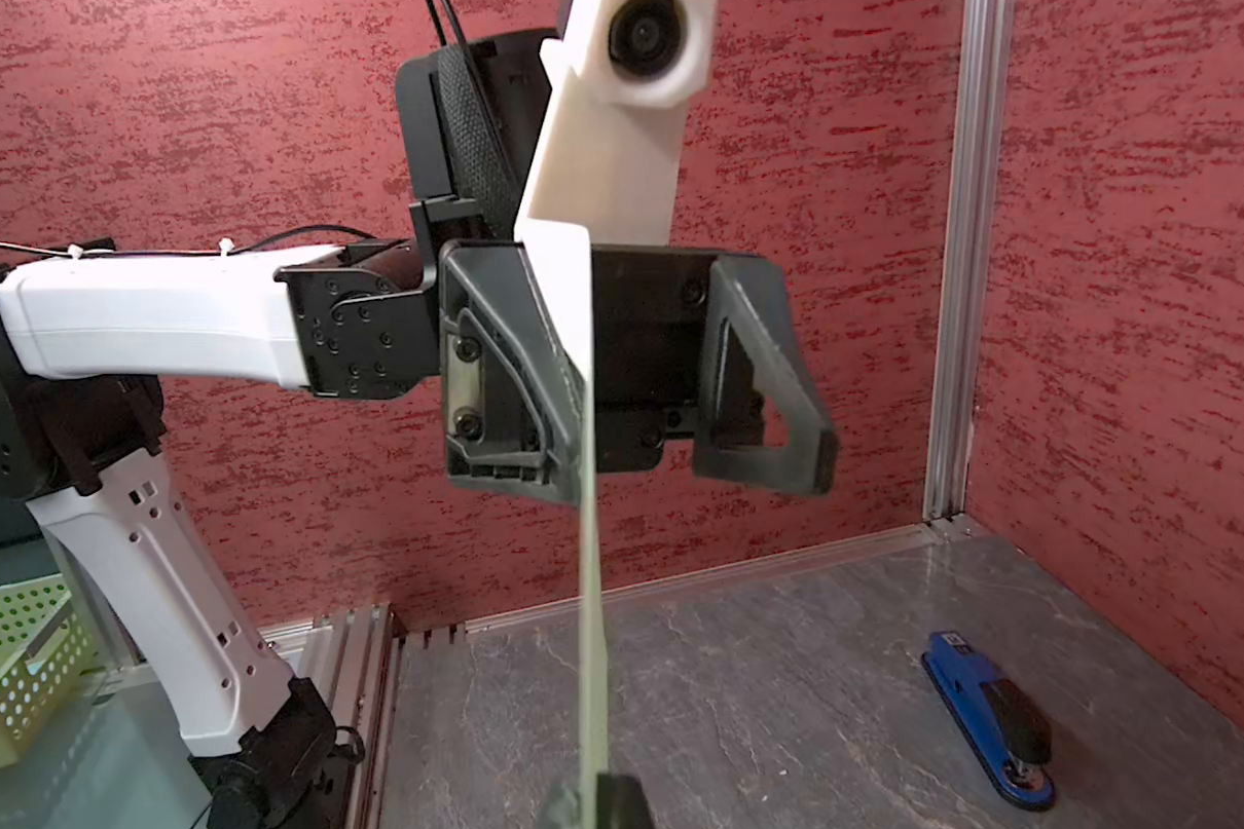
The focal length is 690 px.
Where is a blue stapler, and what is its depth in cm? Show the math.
Position in the image: (994, 718)
Edge pixels: (964, 735), (1029, 697)
Size in the image = √((1029 − 964)² + (735 − 697)²) = 75 px
True size ≈ 6.1 cm
Distance from the camera = focal length × true size ÷ size in the image = 690 × 6.1 ÷ 75 = 56.1 cm
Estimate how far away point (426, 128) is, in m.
0.28
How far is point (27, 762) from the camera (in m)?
0.68
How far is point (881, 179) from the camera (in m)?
0.76
